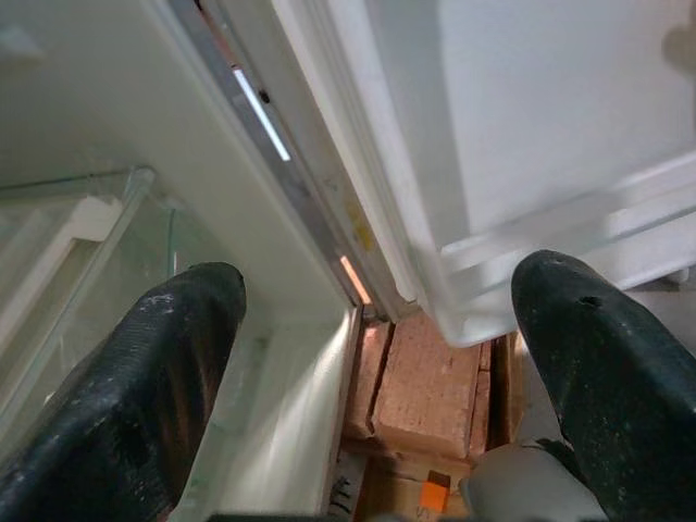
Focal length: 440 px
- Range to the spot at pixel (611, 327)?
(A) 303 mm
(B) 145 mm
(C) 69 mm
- C
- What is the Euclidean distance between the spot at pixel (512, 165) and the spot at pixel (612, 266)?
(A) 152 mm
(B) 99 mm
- B
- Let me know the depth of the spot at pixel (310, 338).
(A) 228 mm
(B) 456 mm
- B
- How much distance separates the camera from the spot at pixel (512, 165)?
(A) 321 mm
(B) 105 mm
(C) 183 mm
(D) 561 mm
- A
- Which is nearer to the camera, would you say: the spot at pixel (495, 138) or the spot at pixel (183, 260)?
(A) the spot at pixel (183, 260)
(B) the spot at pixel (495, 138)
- B
